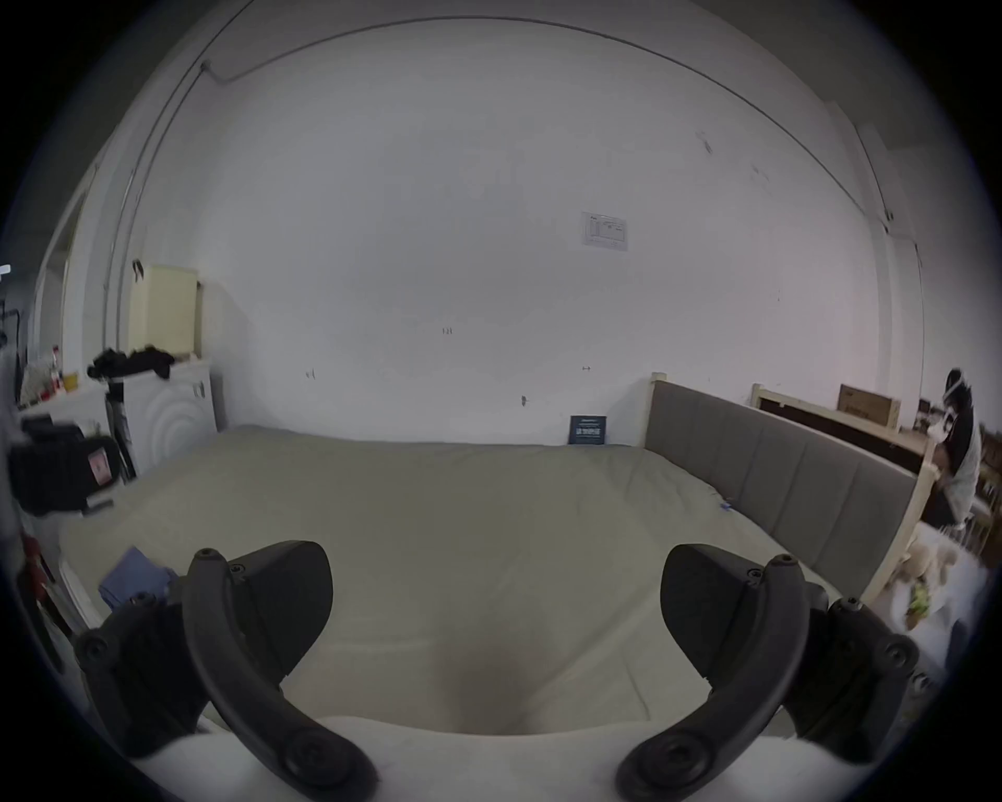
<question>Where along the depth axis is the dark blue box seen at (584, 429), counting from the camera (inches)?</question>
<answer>~52.3 inches</answer>
